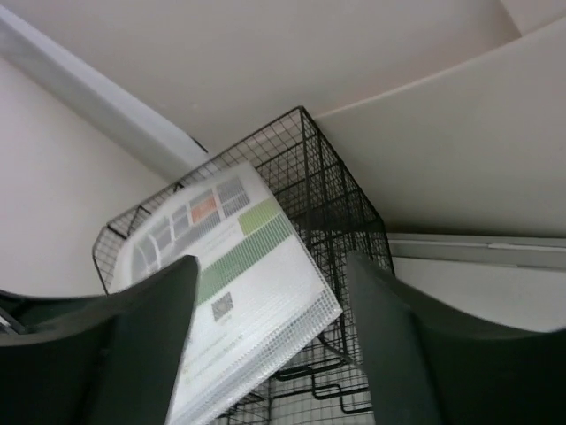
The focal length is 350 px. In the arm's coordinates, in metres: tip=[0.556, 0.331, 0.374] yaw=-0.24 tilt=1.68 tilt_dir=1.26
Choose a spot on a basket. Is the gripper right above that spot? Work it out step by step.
Basket: pixel (321, 387)
Where the gripper would land: (357, 339)
Offset right in the picture ≈ -0.154 m
Offset up in the picture ≈ 0.085 m, after correcting for the viewing angle (in raw pixels, the point is below the landing spot)
Picture right, in the arm's axes = (cos(yaw), sin(yaw)) = (cos(-0.24), sin(-0.24)) = (0.971, -0.238)
Picture up, in the arm's axes = (-sin(yaw), cos(yaw)) = (0.238, 0.971)
Move = offset right · picture right + offset up · picture up = -0.154 · (0.971, -0.238) + 0.085 · (0.238, 0.971) = (-0.129, 0.119) m
Goal = tip + move = (0.556, 0.331) + (-0.129, 0.119) = (0.427, 0.450) m
Distance to move = √((-0.129)² + 0.119²) = 0.176 m
Lined up (within 0.02 m)? 0.176 ≥ 0.02, so no
